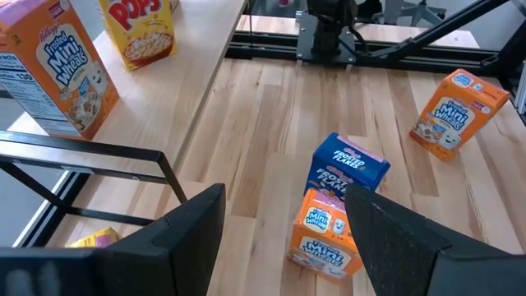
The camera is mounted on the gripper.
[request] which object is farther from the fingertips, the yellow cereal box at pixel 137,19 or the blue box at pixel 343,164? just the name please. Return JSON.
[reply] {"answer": "yellow cereal box"}
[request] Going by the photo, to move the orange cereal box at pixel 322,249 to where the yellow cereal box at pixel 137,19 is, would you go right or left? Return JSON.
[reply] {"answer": "left"}
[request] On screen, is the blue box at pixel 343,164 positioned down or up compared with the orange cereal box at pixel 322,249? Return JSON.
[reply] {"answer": "up"}
